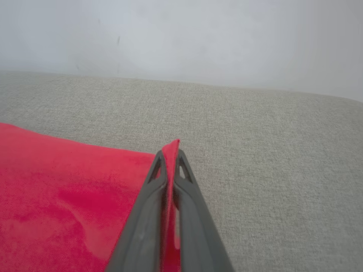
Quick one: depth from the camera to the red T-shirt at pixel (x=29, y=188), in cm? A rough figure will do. 14 centimeters
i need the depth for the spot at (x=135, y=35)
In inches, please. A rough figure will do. 15 inches
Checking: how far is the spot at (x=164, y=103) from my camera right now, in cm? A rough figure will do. 24 centimeters
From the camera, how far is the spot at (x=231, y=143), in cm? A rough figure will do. 19 centimeters
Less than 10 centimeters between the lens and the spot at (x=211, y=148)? No
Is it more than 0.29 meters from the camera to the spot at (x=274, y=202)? No
